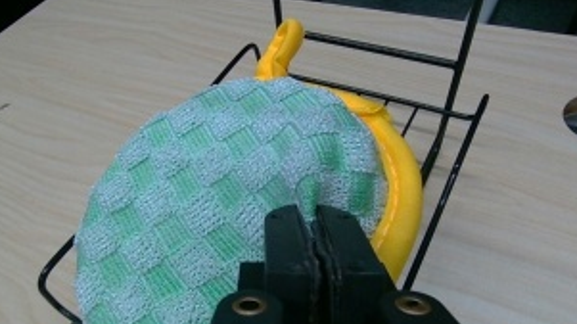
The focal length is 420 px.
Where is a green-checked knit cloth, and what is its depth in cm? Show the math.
Location: (263, 146)
Endpoints: (78, 295), (353, 117)
Size in the image = √((353 − 78)² + (295 − 117)²) = 328 px
Actual size ≈ 10.1 cm
Distance = focal length × actual size ÷ size in the image = 420 × 10.1 ÷ 328 = 12.9 cm
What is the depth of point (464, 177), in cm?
24.6
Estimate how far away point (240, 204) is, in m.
0.116
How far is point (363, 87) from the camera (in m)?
0.306
